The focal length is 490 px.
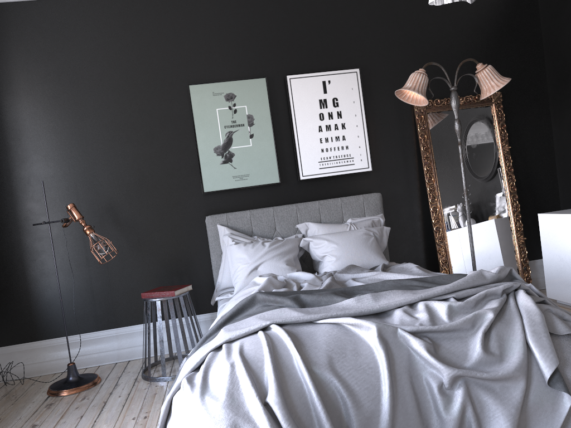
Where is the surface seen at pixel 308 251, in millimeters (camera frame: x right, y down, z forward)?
(216, 253, 4605)

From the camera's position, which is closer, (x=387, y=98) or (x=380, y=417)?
(x=380, y=417)

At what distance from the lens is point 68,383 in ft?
13.6

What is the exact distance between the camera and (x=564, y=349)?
95.6 inches

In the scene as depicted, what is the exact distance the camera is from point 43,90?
184 inches

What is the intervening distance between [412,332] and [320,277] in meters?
1.39

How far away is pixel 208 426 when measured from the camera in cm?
221

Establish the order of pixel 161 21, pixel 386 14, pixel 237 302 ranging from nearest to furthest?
pixel 237 302, pixel 161 21, pixel 386 14

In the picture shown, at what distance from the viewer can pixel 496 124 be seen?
17.3ft

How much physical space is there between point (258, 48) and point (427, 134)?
1949 mm

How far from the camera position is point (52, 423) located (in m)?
3.50

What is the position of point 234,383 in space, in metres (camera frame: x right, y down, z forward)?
(-0.24, 0.74, 2.31)

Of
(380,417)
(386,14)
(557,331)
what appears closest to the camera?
(380,417)

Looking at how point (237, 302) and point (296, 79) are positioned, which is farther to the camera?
point (296, 79)

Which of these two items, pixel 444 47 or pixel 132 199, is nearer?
pixel 132 199

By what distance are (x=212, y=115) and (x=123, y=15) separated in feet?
4.16

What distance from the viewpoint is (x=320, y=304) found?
2891 millimetres

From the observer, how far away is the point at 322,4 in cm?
504

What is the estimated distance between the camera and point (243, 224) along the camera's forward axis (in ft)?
15.8

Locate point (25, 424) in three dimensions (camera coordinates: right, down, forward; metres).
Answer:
(-1.86, 1.44, 3.54)

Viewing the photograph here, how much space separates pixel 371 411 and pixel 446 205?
132 inches

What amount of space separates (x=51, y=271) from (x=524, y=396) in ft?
13.6

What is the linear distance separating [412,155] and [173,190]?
2.50 meters
